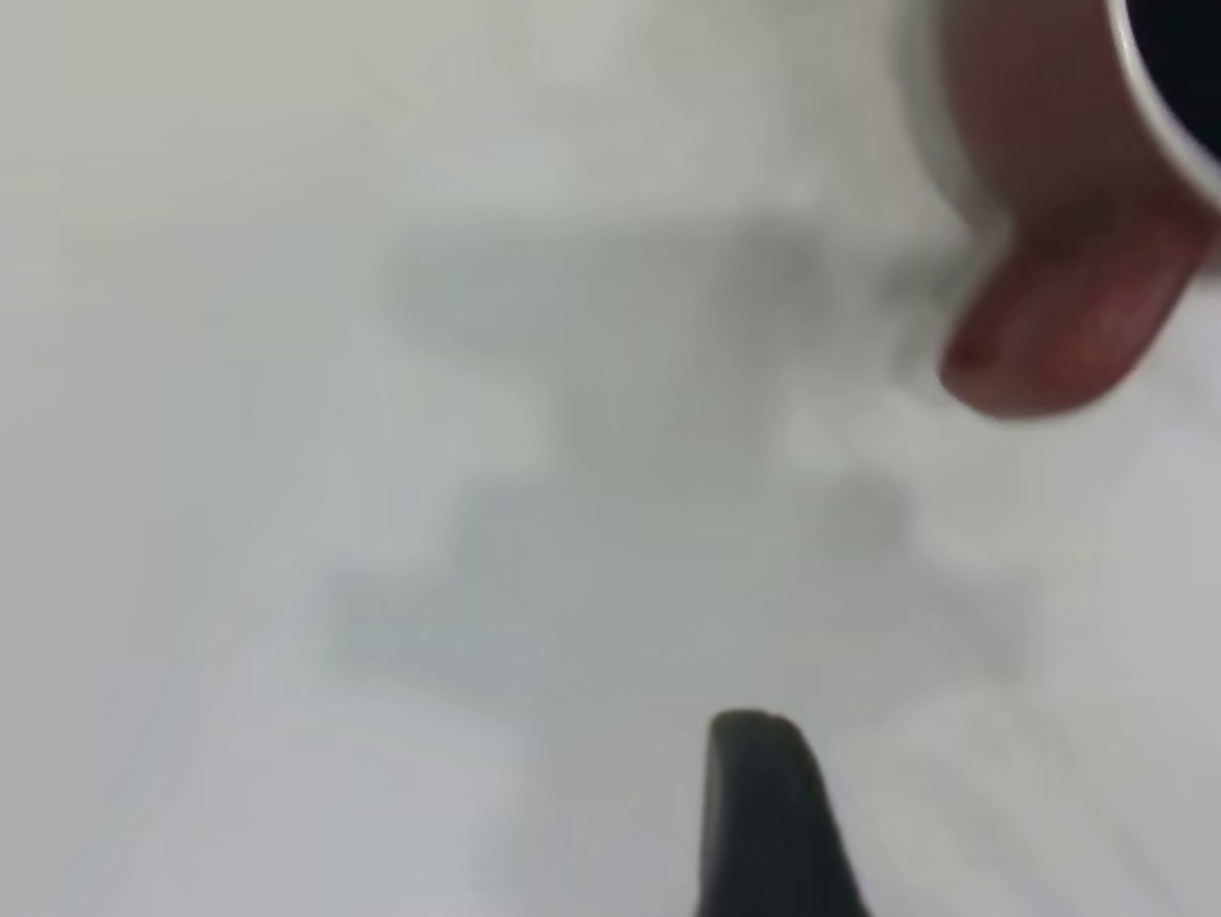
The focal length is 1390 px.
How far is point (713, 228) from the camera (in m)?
0.31
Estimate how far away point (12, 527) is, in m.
0.34
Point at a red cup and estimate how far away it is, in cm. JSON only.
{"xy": [1108, 184], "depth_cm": 22.2}
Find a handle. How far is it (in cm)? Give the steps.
Pixel: (1081, 296)
Opposite edges: (999, 417), (1144, 199)
Size in the image = √((1144 − 999)² + (417 − 199)²) = 262 px
True size ≈ 4.6 cm
Distance = focal length × true size ÷ size in the image = 1390 × 4.6 ÷ 262 = 24.4 cm
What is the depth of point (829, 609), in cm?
32.0
